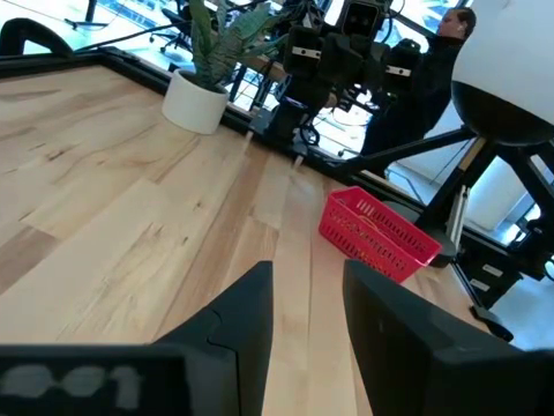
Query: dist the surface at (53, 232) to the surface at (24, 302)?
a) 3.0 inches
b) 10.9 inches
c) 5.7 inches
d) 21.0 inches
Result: a
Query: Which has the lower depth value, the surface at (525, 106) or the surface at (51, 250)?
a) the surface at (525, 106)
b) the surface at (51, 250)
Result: b
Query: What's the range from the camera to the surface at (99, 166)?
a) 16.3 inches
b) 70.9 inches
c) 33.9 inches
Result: a
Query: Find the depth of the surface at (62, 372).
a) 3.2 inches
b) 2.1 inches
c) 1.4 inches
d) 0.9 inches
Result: c
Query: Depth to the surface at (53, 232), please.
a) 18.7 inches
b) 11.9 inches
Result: b
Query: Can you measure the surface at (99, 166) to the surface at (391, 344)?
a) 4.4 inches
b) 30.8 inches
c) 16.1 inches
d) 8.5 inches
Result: c
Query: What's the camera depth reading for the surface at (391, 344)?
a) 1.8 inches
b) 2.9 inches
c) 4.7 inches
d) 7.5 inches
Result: b
